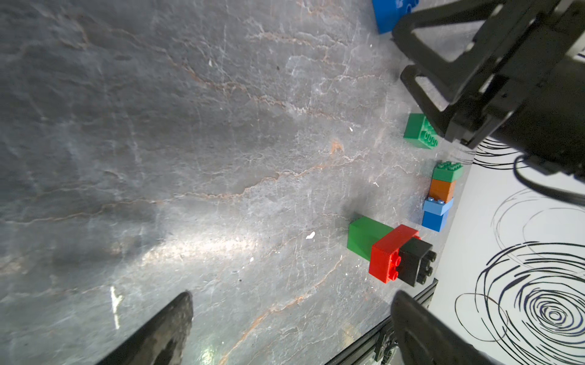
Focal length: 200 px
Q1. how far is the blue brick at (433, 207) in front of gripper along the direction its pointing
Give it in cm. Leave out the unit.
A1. 26.2

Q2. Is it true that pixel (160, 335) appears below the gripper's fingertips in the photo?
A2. yes

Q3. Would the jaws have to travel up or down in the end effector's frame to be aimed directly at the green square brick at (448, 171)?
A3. down

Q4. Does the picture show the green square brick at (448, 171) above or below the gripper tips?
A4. above

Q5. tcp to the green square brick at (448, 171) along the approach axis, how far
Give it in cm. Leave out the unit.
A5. 27.7

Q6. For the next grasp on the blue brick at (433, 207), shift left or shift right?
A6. right

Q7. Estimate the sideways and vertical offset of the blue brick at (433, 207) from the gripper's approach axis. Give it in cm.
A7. right 27.0; down 12.1

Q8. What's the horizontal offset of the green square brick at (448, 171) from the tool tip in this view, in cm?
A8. right 28.6

